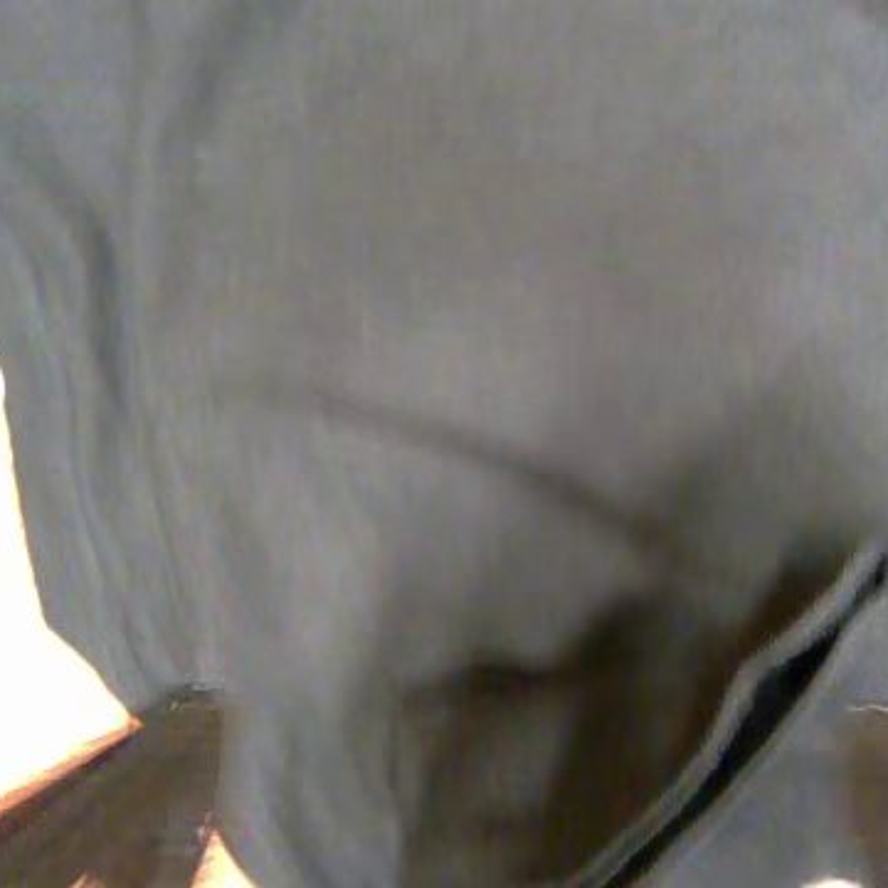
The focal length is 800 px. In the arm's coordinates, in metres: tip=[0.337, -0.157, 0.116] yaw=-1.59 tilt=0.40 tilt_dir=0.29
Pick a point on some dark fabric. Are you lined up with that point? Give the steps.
Dark fabric: at (526, 312)
Where the gripper would land: (598, 535)
Error right in the image ≈ -0.020 m
Error up in the image ≈ 0.061 m
Image right, in the arm's axes = (cos(yaw), sin(yaw)) = (cos(-1.59), sin(-1.59)) = (-0.019, -1.000)
Image up, in the arm's axes = (-sin(yaw), cos(yaw)) = (1.000, -0.019)
Move = error right * image right + error up * image up = -0.020 * (-0.019, -1.000) + 0.061 * (1.000, -0.019) = (0.061, 0.019) m
New position = tip + move = (0.337, -0.157) + (0.061, 0.019) = (0.398, -0.138) m
Distance to move = sqrt(0.061^2 + 0.019^2) = 0.064 m
Lined up (within 0.02 m)? 0.064 >= 0.02, so no
